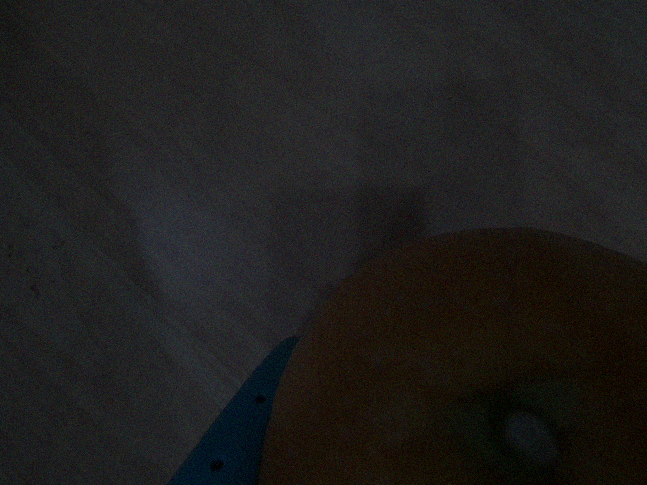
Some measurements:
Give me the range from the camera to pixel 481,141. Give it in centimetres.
Roughly 18 cm

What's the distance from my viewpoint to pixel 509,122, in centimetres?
Roughly 18 cm

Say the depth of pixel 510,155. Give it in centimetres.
Roughly 18 cm

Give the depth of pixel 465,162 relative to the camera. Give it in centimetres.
Roughly 18 cm

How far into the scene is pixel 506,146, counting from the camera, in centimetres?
Roughly 18 cm

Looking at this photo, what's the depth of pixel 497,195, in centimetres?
Roughly 18 cm

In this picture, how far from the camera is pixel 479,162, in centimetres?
Roughly 18 cm

